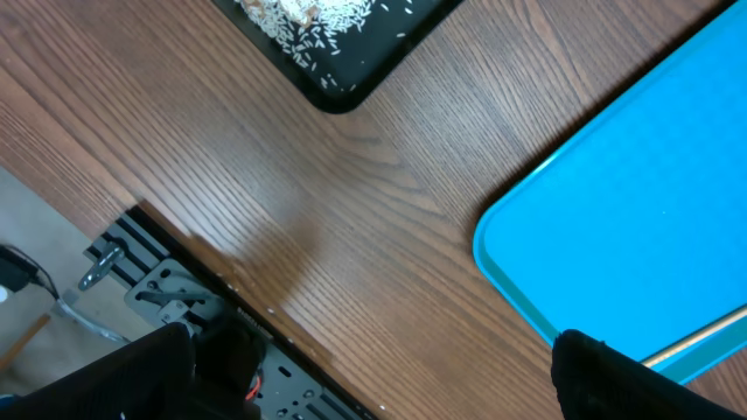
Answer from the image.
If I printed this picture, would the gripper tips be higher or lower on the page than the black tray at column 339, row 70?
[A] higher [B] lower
B
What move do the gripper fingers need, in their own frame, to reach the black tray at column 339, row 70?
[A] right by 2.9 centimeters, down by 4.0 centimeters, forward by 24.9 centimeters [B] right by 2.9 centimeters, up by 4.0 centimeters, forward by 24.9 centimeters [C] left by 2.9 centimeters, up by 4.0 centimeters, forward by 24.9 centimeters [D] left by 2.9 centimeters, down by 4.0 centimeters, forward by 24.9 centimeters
C
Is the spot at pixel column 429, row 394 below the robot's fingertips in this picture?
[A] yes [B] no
A
